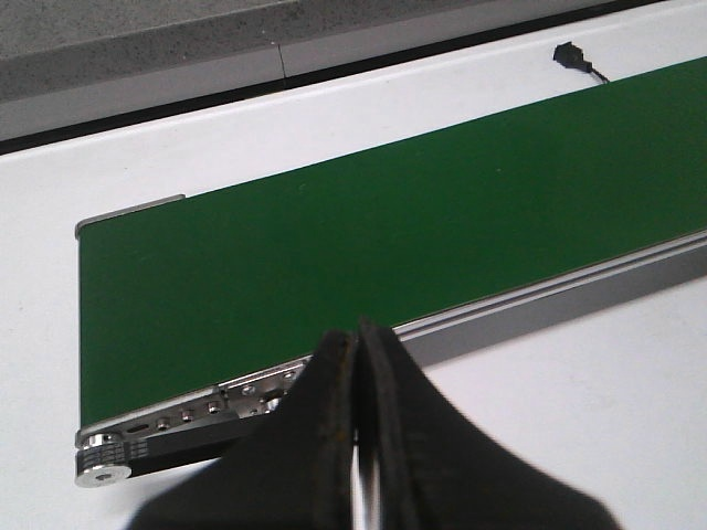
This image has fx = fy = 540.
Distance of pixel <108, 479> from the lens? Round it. The range from the camera to pixel <108, 479> is 0.30 meters.
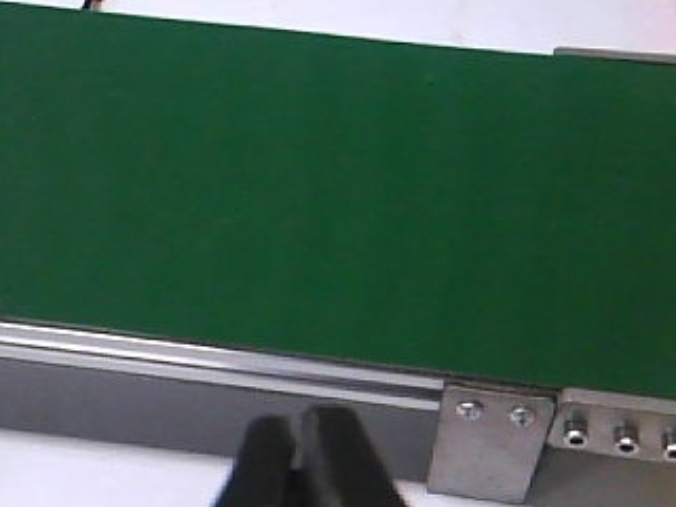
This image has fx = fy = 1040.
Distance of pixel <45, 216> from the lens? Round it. The range from the camera to pixel <45, 216> is 0.35 meters.
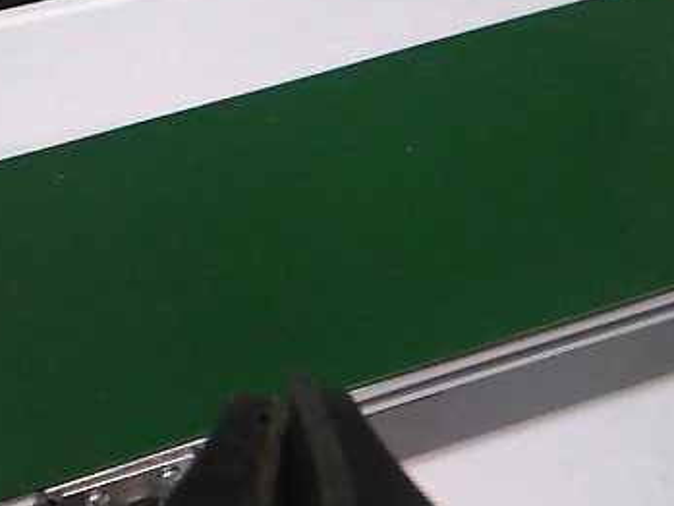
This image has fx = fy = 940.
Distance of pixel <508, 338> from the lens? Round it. The range from the camera to pixel <508, 338> is 0.33 meters.
